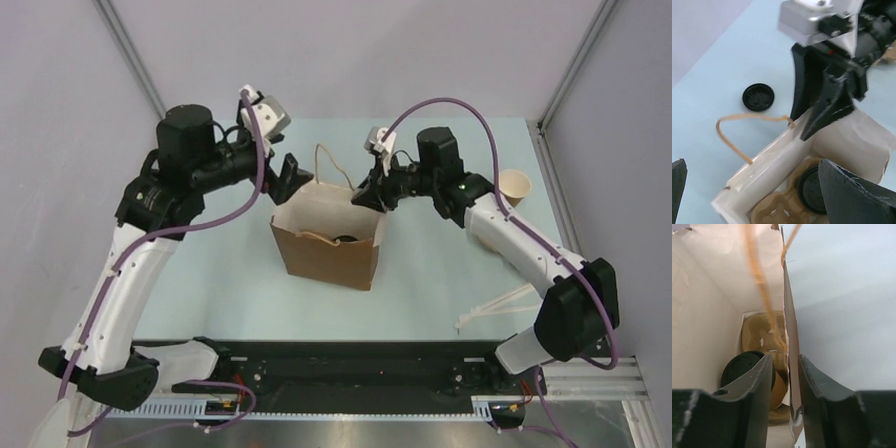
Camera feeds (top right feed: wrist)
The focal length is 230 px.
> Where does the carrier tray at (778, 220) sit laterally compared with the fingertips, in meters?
right: 0.056 m
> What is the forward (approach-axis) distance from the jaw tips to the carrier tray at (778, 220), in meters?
0.096 m
